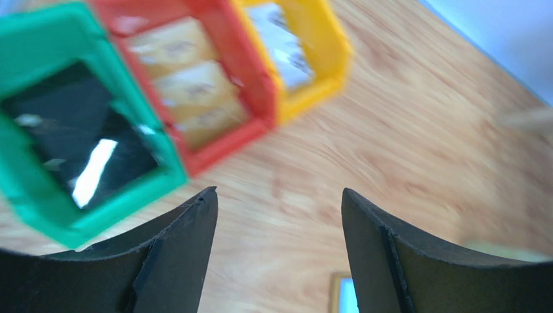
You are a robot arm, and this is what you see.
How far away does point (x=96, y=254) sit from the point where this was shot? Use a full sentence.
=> The range from the camera to point (x=96, y=254) is 2.4 in.
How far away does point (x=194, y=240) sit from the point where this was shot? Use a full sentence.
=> The range from the camera to point (x=194, y=240) is 4.2 in.
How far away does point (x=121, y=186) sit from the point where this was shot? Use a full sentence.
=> The range from the camera to point (x=121, y=186) is 11.6 in.
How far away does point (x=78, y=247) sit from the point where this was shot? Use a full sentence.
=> The range from the camera to point (x=78, y=247) is 9.9 in.
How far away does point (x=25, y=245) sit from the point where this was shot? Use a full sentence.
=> The range from the camera to point (x=25, y=245) is 10.4 in.
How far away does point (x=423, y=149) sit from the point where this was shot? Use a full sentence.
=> The range from the camera to point (x=423, y=149) is 19.7 in.
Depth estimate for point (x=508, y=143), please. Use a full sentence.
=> The z-distance from the camera to point (x=508, y=143) is 24.2 in.
